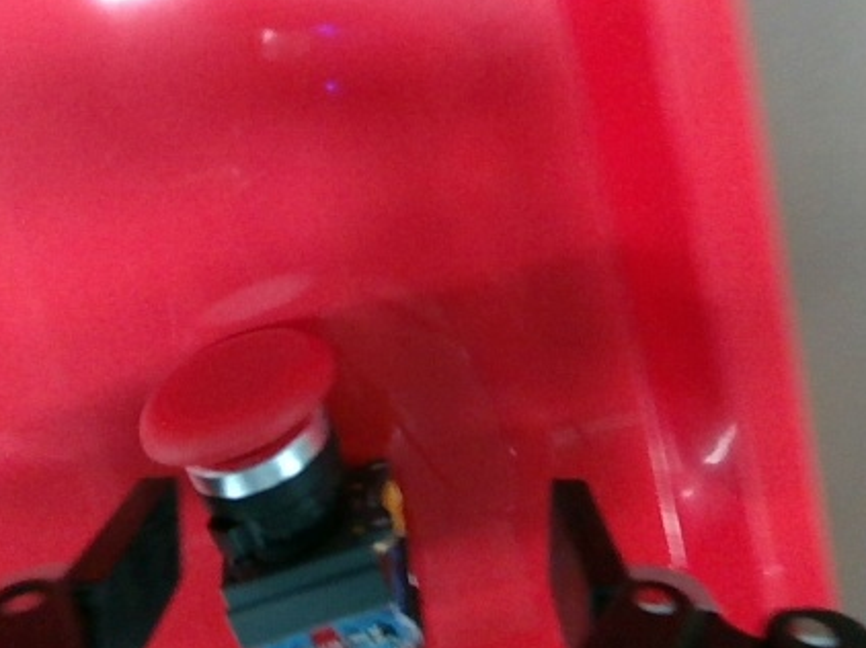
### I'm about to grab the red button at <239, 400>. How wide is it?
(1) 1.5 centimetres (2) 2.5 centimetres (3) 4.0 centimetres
(3)

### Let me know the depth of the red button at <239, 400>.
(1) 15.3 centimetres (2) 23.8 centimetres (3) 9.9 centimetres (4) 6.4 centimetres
(1)

